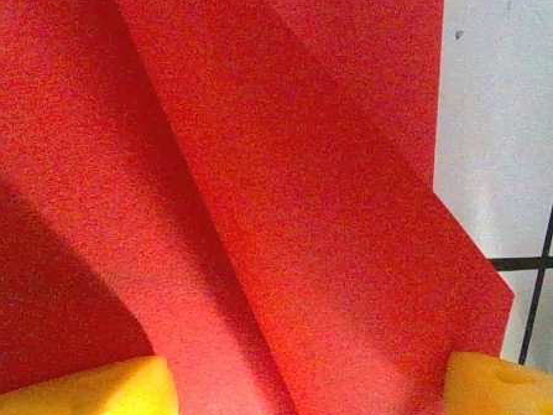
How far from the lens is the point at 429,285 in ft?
0.325

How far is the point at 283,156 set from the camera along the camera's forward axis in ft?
0.279

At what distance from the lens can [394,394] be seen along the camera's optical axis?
103 millimetres

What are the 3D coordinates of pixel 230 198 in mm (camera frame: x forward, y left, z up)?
(87, 8, 2)

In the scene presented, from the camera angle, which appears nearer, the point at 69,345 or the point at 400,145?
the point at 69,345

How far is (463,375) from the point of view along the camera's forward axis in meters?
0.084

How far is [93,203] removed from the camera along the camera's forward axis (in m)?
0.080

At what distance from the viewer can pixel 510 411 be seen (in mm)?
68

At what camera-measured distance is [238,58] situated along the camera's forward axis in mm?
80

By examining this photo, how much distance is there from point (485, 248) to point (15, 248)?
0.114m

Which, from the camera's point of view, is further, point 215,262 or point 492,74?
point 492,74

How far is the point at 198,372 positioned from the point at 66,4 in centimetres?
6.8

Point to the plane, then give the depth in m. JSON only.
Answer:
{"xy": [271, 181], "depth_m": 0.086}

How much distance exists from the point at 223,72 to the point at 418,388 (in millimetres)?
75

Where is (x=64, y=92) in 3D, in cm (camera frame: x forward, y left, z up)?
(7.5, 3.2, 1.8)

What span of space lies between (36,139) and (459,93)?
9.2cm

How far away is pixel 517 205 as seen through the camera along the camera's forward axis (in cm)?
13.6
